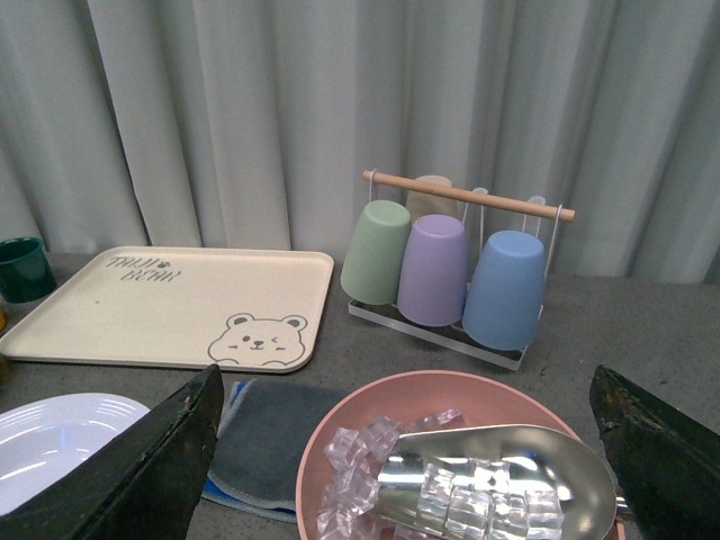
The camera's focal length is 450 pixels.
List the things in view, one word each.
Curtain, tray, cups, rack, plate, cloth, bowl, ice, scoop, table, gripper
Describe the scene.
A dark grey tabletop stands in front of a grey curtain, with a cream tray, a white plate, a folded cloth and a rack of pastel cups on it. Near the camera, a pink bowl holds clear ice cubes and a shiny metal scoop with more cubes in it. Dark gripper fingers show at both sides.
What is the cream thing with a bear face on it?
A rectangular tray
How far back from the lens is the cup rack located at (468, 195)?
Approximately 50.1cm.
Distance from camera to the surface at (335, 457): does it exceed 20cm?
Yes.
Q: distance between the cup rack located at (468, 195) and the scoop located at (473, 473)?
Approximately 30.6cm.
